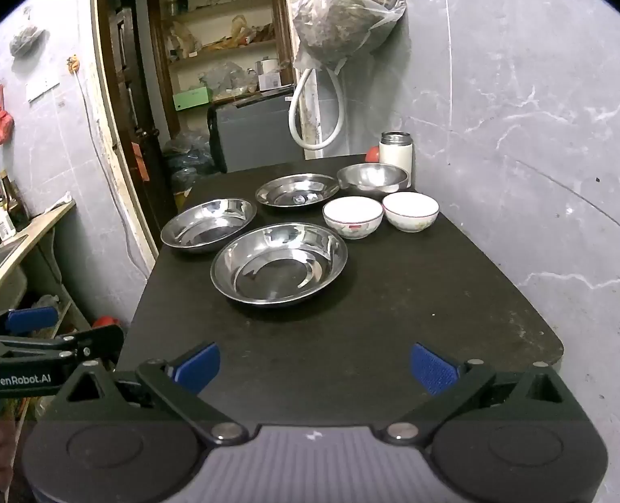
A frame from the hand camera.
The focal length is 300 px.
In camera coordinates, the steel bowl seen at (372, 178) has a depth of 538 mm.
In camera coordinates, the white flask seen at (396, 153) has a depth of 530 mm.
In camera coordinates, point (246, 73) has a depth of 1887 mm.
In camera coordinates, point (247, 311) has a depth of 325 mm.
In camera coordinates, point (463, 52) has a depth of 304 mm.
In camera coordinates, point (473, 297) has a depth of 304 mm.
